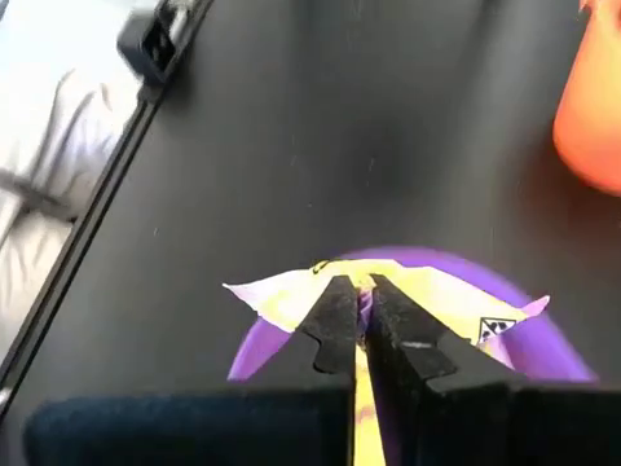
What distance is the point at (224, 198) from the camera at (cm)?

35.0

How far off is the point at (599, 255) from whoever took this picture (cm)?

28.7

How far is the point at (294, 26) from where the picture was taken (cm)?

42.5

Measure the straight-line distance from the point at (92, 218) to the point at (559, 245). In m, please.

0.369

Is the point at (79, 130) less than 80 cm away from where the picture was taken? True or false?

True.

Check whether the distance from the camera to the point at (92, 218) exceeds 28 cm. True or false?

True.

